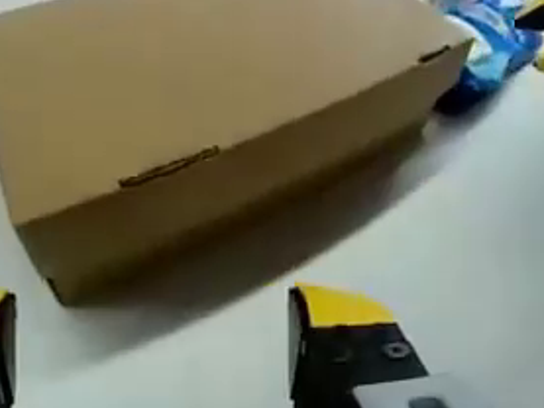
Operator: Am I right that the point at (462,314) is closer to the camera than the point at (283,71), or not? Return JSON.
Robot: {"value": false}
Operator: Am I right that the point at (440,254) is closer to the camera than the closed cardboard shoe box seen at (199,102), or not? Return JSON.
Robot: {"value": false}
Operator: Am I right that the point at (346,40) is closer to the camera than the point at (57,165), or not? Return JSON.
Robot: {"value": false}
